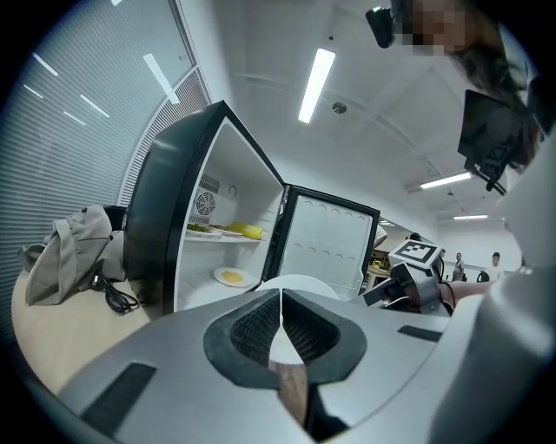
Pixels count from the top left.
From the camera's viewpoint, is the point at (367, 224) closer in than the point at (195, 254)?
No

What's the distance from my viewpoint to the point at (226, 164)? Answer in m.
0.385 m

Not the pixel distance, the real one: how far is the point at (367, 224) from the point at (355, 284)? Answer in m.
0.259 m

